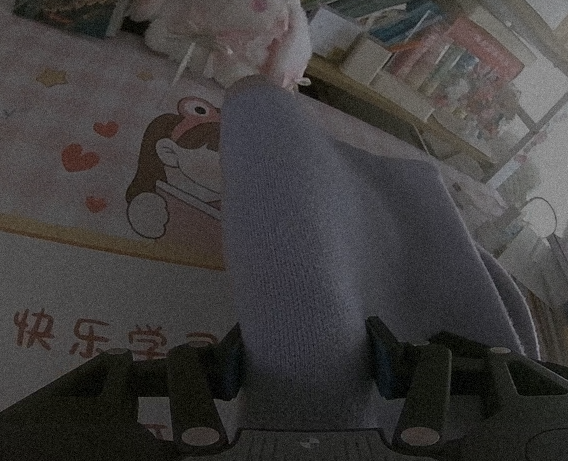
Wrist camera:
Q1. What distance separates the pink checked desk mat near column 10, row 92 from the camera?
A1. 270 mm

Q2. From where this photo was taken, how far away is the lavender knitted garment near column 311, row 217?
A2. 139 mm

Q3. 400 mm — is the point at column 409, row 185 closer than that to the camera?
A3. yes

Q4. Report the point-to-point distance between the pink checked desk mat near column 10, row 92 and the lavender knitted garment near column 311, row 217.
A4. 330 mm

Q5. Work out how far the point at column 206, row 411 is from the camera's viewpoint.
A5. 69 mm

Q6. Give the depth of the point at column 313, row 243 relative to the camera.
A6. 132 mm

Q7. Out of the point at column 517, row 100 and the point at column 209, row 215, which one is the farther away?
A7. the point at column 517, row 100

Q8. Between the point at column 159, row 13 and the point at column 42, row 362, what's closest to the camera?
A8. the point at column 42, row 362

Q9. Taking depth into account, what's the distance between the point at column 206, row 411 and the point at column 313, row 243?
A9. 76 mm

